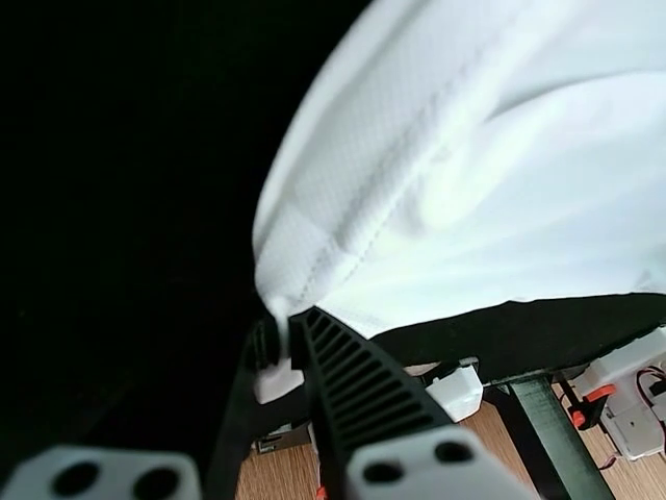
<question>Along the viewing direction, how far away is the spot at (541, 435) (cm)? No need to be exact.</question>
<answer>Around 28 cm.</answer>
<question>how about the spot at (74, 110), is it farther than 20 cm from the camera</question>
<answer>no</answer>
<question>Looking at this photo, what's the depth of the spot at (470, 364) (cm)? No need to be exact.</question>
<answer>Around 24 cm.</answer>
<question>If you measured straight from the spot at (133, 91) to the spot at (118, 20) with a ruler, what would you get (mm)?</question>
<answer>Approximately 12 mm.</answer>
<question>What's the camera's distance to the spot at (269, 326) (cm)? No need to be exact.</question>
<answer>I'd estimate 12 cm.</answer>
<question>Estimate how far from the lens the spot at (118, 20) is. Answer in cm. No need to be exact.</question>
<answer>Somewhere near 7 cm.</answer>
